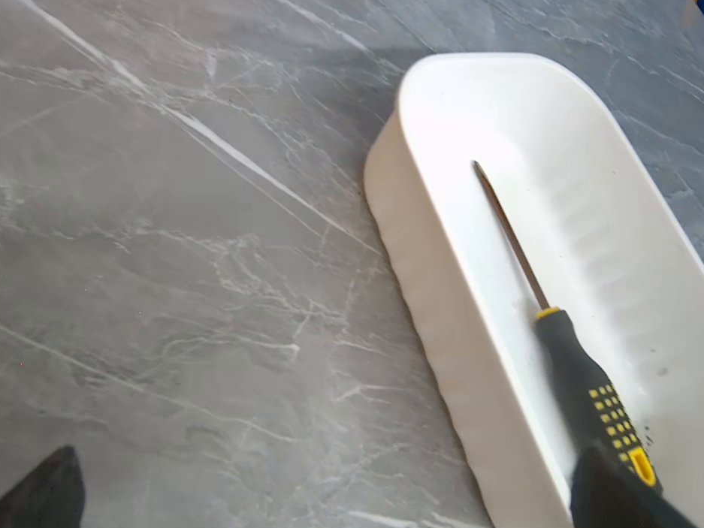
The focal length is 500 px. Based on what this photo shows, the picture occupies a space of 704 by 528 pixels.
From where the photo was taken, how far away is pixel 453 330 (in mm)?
234

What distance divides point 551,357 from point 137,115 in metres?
0.25

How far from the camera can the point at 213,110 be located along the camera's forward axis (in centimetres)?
26.2

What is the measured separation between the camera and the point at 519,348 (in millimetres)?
294

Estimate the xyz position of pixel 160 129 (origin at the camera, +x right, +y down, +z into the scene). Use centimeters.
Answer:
(-9.7, -6.4, 24.5)

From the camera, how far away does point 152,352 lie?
0.21 m

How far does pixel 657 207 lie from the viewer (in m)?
0.30

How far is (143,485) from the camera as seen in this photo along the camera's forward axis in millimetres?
195

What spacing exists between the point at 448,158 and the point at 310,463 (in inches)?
7.47

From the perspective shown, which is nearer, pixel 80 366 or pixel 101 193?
pixel 80 366

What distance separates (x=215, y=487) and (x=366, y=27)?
279 millimetres

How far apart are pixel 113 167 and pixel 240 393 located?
112 millimetres

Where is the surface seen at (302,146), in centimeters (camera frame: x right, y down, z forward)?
(-2.9, -6.3, 27.9)

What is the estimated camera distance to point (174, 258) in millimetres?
227

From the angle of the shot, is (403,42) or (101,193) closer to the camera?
(101,193)

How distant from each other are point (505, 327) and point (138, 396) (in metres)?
0.19

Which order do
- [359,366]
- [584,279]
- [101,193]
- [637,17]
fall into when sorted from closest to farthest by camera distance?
[101,193] → [359,366] → [584,279] → [637,17]

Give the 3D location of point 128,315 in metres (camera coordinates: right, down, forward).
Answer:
(-0.093, 0.019, 0.211)

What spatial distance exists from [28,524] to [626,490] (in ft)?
0.30

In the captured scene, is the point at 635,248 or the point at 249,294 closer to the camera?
the point at 249,294

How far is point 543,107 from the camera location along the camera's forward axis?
0.32 meters

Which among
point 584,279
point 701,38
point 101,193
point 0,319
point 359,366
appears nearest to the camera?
point 0,319

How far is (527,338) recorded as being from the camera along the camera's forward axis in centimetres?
30.1
